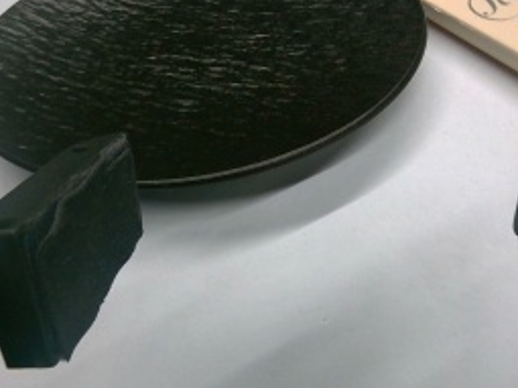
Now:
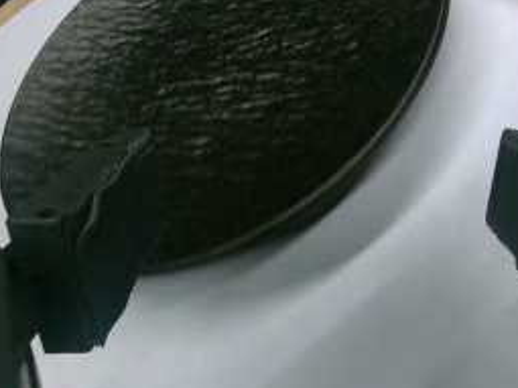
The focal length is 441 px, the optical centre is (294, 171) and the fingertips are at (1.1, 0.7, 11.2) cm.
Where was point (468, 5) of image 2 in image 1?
[436, 64]
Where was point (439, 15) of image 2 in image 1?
[417, 51]
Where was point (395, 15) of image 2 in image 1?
[379, 47]
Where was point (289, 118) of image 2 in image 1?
[277, 100]
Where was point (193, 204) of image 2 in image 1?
[176, 145]
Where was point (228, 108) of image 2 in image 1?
[218, 84]
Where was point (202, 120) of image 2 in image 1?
[190, 87]
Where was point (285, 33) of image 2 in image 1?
[280, 41]
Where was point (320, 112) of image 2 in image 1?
[306, 100]
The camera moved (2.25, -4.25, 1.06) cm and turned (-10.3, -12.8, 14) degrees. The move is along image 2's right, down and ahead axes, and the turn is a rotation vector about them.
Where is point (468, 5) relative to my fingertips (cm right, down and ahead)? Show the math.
In image 1: (436, 64)
Lens distortion: small
Without the rotation = (436, 64) rotated by (10.3, 12.8, -14) degrees = (522, -92)
Parallax in y = -92 - 5 = -97 px
Pixels from centre = -92 - 171 = -263 px
Depth = (focal length × move down - pixels from centre × move ahead) / parallax = (441 × (-4.25) - (-263) × 1.06) / (-97) = (-1874.25 - (-278.78)) / (-97) = -1595.47 / (-97) = 16.4 cm
Right of the camera = (x - centre x) × depth / focal length = (468 - 294) × 16.4 / 441 = 6.5 cm
Down from the camera = (y - centre y) × depth / focal length = (5 - 171) × 16.4 / 441 = -6.2 cm
From the fingertips = (right, down, depth) - fingertips = (6.5, -6.2, 16.4) - (1.1, 0.7, 11.2) = (5.4, -6.9, 5.2) cm
Is that point where the fingertips would close? no
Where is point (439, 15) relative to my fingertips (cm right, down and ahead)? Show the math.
In image 1: (417, 51)
Lens distortion: small
Without the rotation = (417, 51) rotated by (10.3, 12.8, -14) degrees = (496, -100)
Parallax in y = -100 - 15 = -115 px
Pixels from centre = -100 - 171 = -271 px
Depth = (focal length × move down - pixels from centre × move ahead) / parallax = (441 × (-4.25) - (-271) × 1.06) / (-115) = (-1874.25 - (-287.26)) / (-115) = -1586.99 / (-115) = 13.8 cm
Right of the camera = (x - centre x) × depth / focal length = (439 - 294) × 13.8 / 441 = 4.5 cm
Down from the camera = (y - centre y) × depth / focal length = (15 - 171) × 13.8 / 441 = -4.9 cm
From the fingertips = (right, down, depth) - fingertips = (4.5, -4.9, 13.8) - (1.1, 0.7, 11.2) = (3.4, -5.6, 2.6) cm
Is that point where the fingertips would close? no
